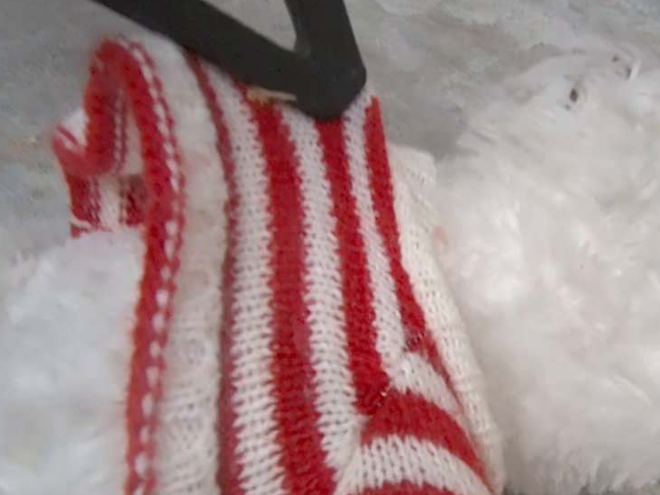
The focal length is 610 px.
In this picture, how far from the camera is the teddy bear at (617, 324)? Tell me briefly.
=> It's about 5 inches away.
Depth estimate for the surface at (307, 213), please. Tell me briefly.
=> About 6 inches from the camera.
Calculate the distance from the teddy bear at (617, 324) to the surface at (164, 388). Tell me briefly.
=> Best guess: 4 inches.
